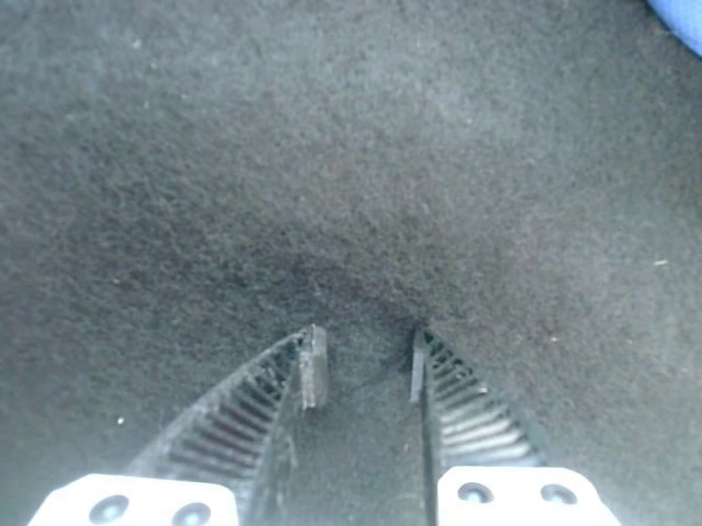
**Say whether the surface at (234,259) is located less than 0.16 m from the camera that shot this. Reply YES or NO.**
YES

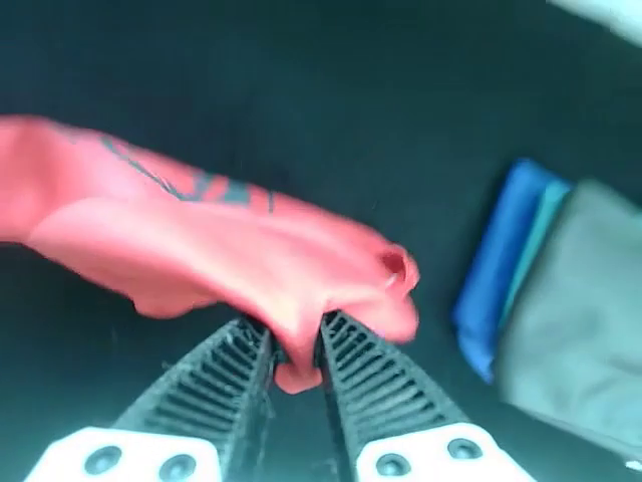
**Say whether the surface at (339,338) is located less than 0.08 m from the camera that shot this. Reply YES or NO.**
NO

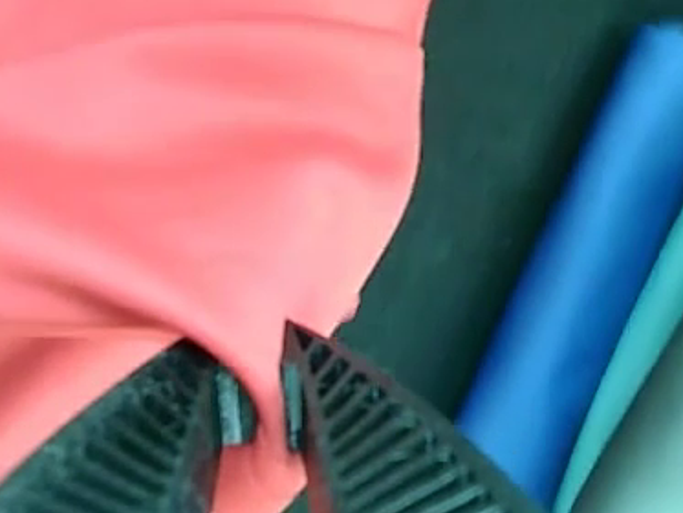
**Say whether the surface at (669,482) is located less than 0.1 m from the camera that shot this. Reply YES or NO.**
NO

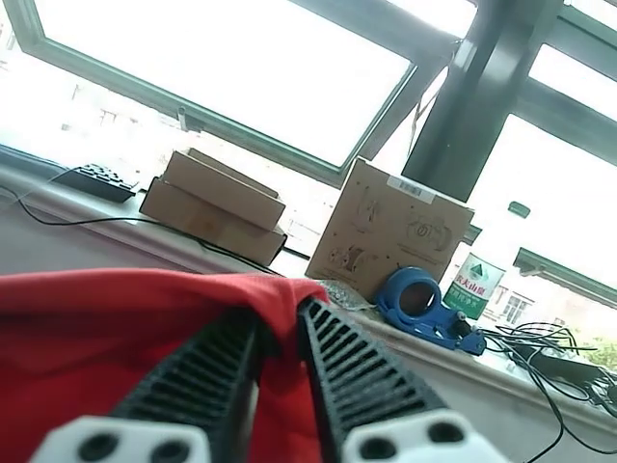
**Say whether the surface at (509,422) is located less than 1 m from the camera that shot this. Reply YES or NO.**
YES

